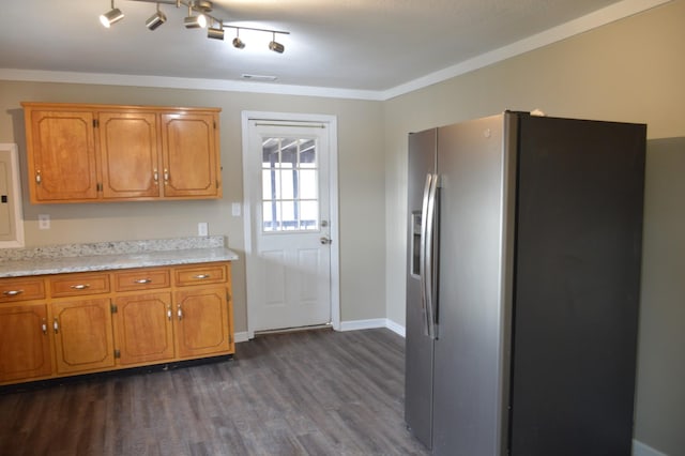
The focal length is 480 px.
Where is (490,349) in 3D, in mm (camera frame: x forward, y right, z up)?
(2109, 657, -538)

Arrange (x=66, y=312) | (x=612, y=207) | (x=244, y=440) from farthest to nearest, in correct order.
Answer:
1. (x=66, y=312)
2. (x=244, y=440)
3. (x=612, y=207)

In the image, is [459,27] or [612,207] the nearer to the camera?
[612,207]

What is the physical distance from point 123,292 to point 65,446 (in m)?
1.17

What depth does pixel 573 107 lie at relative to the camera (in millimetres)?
2783

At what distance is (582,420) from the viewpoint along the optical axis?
2.26 m

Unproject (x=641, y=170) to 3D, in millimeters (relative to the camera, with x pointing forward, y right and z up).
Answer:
(2289, 1438, 275)

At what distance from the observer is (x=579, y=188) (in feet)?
7.07

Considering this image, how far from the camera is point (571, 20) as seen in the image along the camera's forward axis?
2738 mm

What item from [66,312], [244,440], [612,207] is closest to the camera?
[612,207]

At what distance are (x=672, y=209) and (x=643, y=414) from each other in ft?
3.52

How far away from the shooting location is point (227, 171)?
439 cm

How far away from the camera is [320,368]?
3.87 metres

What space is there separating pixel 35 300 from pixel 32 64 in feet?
5.81

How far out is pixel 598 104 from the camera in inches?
104

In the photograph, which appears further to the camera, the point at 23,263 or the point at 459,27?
the point at 23,263

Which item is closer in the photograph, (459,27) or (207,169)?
(459,27)

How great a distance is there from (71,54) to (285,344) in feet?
9.51

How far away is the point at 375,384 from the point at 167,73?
3.03m

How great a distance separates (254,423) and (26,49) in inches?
114

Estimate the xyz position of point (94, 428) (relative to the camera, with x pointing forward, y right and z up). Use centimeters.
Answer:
(293, -152, -123)

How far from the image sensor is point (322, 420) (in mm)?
3031

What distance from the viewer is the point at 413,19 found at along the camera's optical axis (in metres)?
2.71
